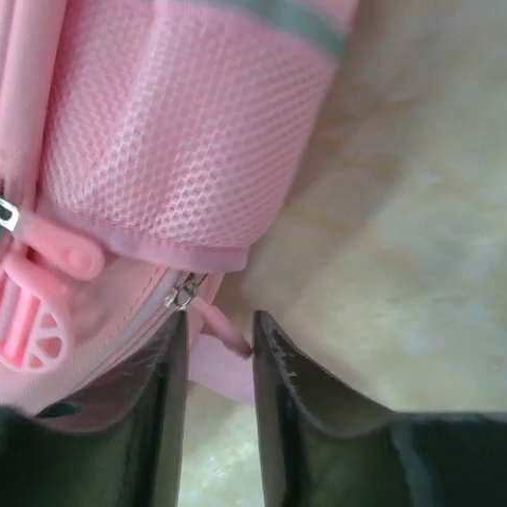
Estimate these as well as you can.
Question: Which way should the end effector shift to line up with the bag at (100,120), left or right?
(A) right
(B) left
Answer: (B) left

Question: Along the approach vector, what's the offset from the TCP to the bag at (100,120)?
(A) 1.8 cm
(B) 3.2 cm
Answer: (B) 3.2 cm

